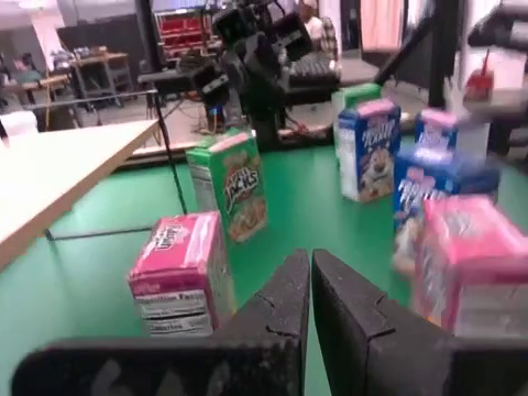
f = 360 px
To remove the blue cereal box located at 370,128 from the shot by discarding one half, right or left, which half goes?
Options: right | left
right
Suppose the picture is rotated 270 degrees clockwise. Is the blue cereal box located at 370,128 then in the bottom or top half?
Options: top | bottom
top
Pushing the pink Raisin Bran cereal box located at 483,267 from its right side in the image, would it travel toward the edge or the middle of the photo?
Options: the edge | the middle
the middle
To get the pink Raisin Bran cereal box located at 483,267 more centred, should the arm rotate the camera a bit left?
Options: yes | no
no
